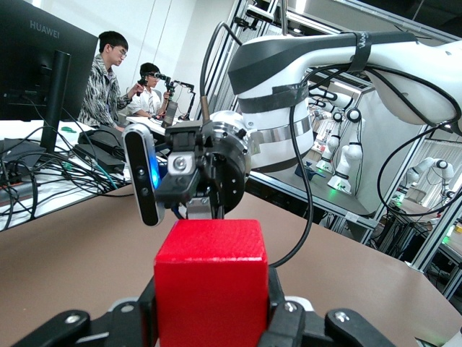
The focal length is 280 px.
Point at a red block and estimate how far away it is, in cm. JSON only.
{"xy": [211, 262], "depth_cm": 11.8}
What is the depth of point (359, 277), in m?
0.94
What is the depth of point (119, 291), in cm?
49.6
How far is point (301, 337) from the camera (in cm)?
9.5
